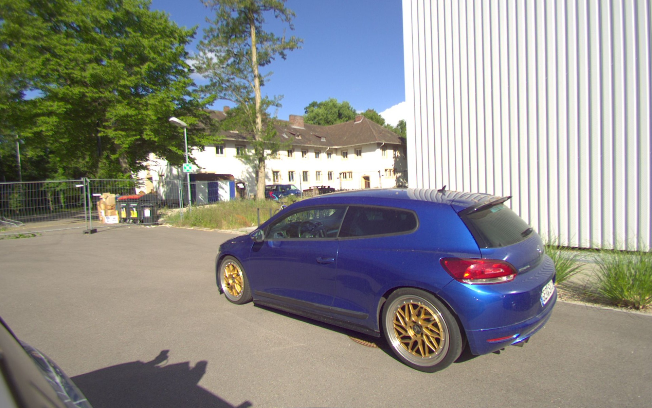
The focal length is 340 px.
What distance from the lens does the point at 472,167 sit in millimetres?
6831

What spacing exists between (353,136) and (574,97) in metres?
48.5

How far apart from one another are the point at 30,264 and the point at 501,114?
9.83m

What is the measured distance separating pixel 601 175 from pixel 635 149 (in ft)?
1.77

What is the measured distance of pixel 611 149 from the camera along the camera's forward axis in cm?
535

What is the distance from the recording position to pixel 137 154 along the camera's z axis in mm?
20611

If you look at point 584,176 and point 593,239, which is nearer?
point 593,239

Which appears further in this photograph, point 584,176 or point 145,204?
point 145,204

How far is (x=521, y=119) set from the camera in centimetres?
622

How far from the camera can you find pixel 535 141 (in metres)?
6.05

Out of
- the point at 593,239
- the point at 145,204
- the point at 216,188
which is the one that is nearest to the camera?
the point at 593,239

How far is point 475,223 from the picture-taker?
2.48m

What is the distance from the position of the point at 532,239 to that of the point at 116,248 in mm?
8977

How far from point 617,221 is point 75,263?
975 centimetres

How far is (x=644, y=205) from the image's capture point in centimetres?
513

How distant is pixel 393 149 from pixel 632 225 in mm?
48841

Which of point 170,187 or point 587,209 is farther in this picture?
point 170,187

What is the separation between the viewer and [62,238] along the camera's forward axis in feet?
36.0

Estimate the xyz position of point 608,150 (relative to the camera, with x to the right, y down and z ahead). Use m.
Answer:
(4.58, -0.81, 5.40)

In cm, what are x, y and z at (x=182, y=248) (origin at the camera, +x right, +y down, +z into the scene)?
(-342, 108, 835)

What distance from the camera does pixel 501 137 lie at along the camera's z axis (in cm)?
643

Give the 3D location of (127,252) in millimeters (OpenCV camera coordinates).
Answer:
(-4408, 1103, 7735)

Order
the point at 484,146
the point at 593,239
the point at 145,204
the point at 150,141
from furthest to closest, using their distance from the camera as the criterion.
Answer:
the point at 150,141
the point at 145,204
the point at 484,146
the point at 593,239
